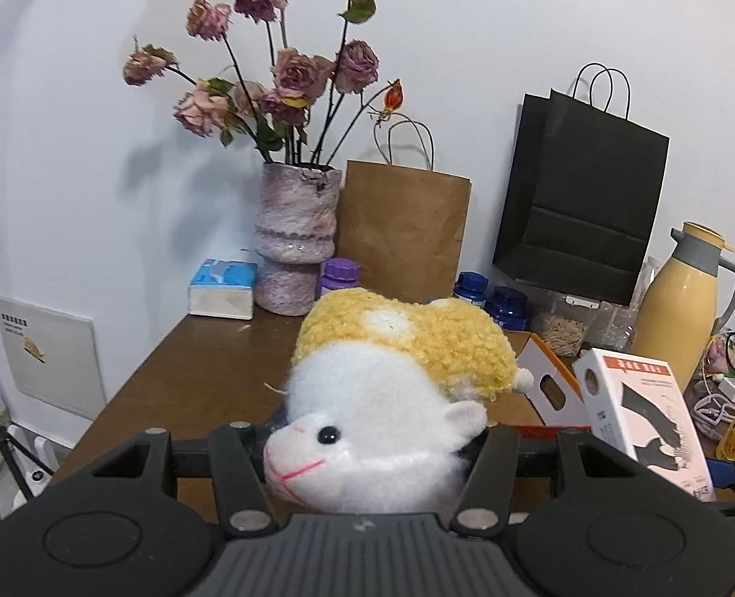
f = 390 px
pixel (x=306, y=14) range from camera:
53 cm
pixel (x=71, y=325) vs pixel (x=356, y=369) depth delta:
63 cm
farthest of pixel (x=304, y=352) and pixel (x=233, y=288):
pixel (x=233, y=288)
